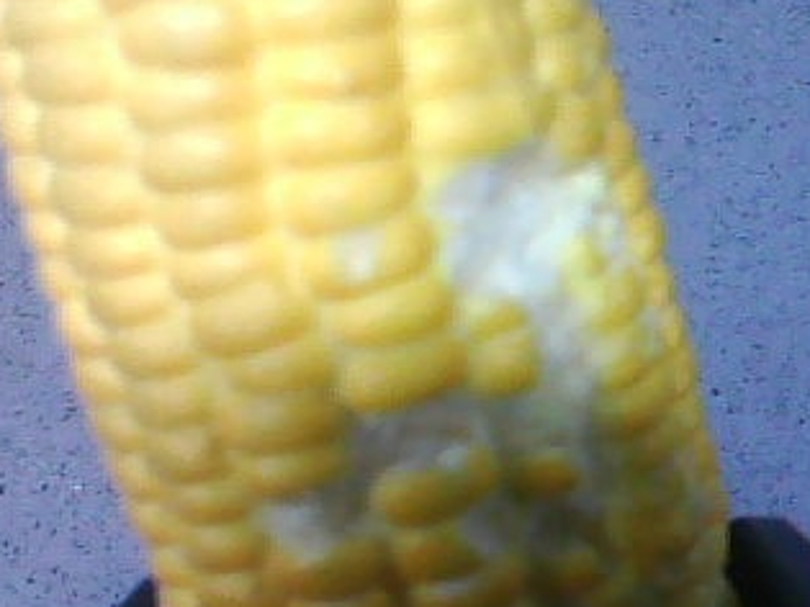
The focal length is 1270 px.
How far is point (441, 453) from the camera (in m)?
0.086
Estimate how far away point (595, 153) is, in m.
0.087
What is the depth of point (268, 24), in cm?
7.8
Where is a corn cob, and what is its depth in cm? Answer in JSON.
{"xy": [330, 181], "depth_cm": 8.0}
